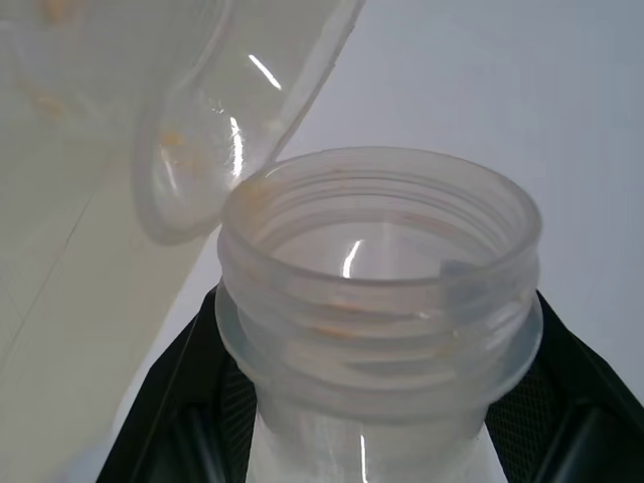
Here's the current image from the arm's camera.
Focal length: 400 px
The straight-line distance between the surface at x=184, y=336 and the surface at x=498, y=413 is 6.1 cm.
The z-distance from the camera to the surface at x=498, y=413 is 7.7 cm.
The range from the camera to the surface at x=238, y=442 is 6.9 cm.
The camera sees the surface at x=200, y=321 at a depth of 7.1 cm.
